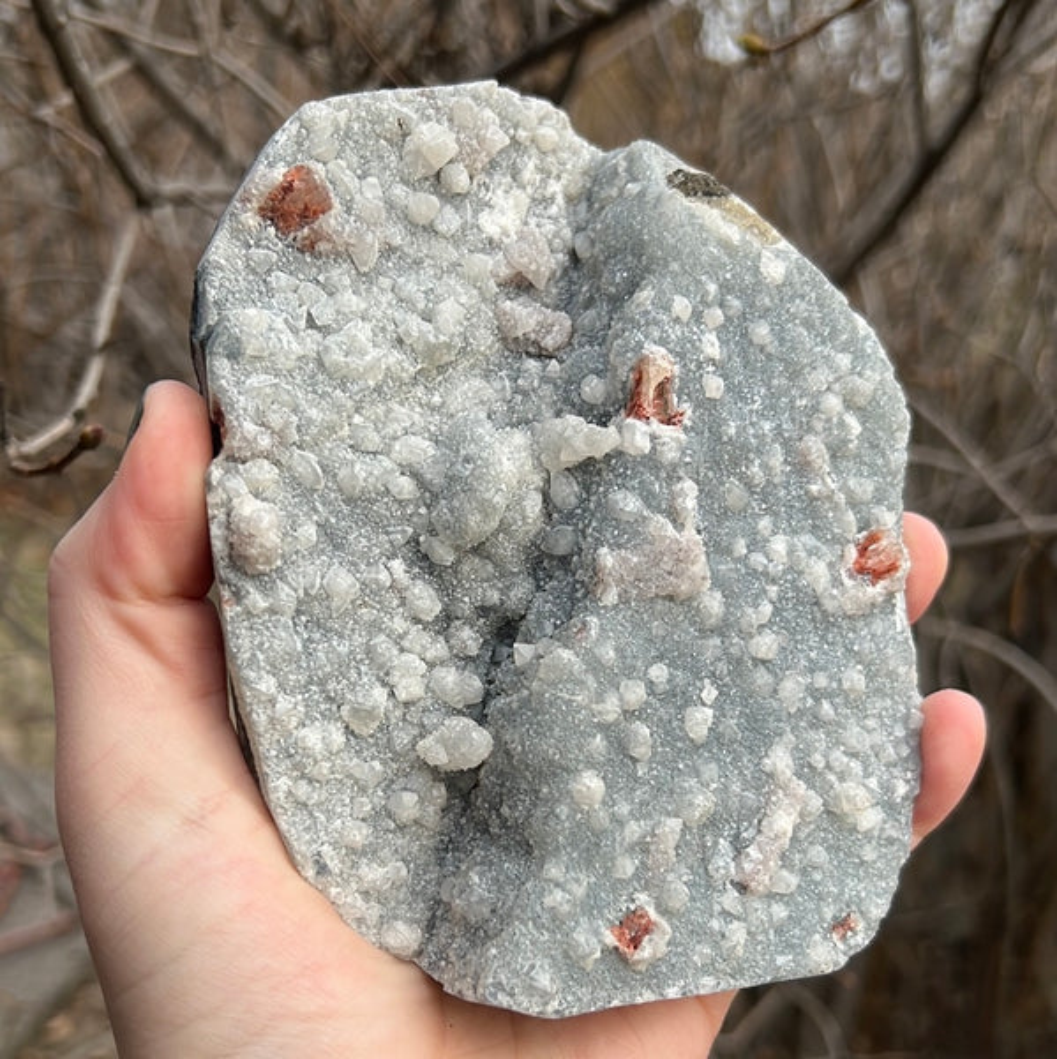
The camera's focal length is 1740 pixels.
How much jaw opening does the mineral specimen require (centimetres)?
10.1
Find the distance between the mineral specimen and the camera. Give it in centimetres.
25.1
